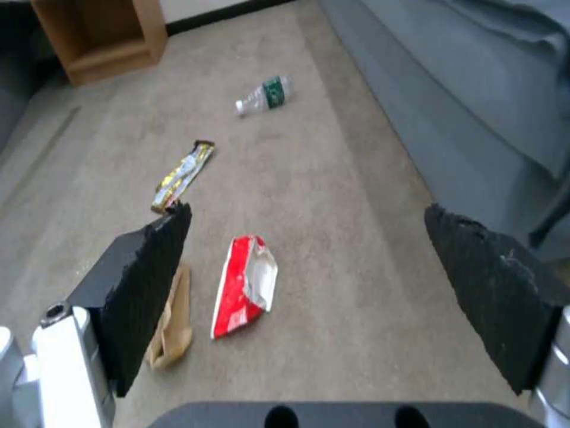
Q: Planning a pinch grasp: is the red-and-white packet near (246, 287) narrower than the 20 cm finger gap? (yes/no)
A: yes
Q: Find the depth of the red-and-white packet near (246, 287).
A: About 44.7 cm.
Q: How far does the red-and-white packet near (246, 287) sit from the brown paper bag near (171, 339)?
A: About 12.8 cm, straight-line.
